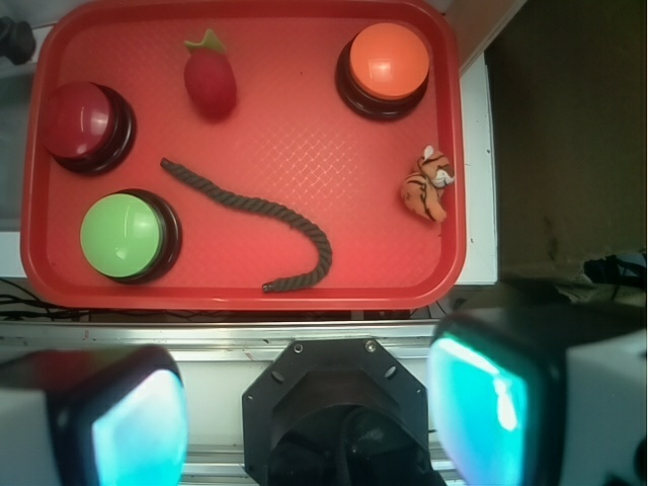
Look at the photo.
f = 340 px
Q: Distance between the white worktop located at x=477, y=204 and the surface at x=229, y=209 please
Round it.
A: 9 inches
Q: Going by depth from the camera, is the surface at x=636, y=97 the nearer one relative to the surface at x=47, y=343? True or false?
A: True
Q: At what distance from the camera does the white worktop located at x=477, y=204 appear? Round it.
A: 12 inches
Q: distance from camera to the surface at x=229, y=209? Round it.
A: 12 inches
